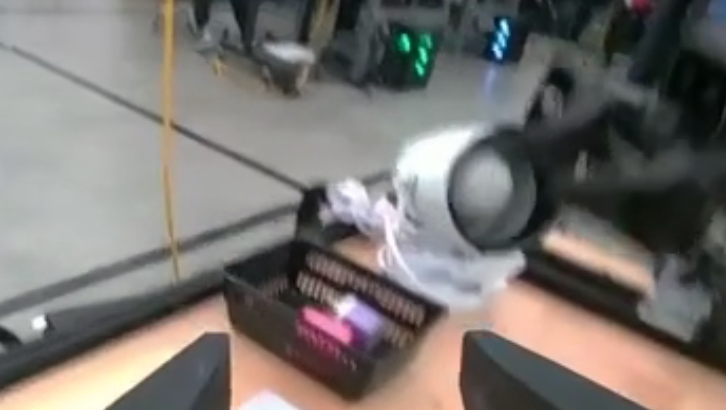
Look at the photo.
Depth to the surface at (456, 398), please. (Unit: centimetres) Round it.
53 cm
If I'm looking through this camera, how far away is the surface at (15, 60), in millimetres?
3980 mm
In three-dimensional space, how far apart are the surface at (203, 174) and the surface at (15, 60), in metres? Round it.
1.80 m
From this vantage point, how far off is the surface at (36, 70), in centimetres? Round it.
391 cm
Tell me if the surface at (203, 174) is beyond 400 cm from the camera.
No
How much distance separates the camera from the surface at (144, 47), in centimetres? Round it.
489 cm
